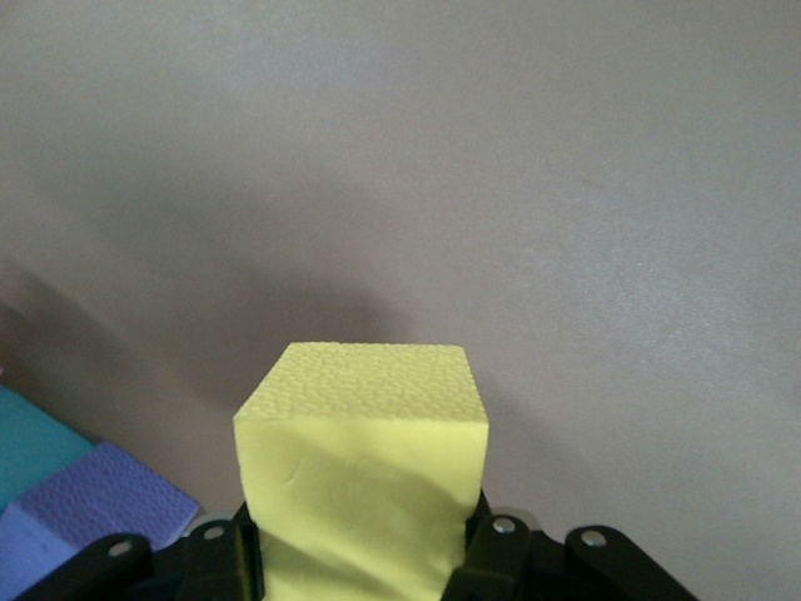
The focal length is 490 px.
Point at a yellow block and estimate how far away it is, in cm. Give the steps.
Location: (363, 437)
Edge pixels: (240, 472), (482, 472)
Size in pixels = 482 − 240 = 242 px
True size ≈ 5.7 cm
Distance = focal length × true size ÷ size in pixels = 490 × 5.7 ÷ 242 = 11.5 cm
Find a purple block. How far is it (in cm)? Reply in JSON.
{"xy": [107, 493], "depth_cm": 22.3}
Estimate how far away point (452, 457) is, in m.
0.112
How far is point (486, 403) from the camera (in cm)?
23.0
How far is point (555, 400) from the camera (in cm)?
22.7
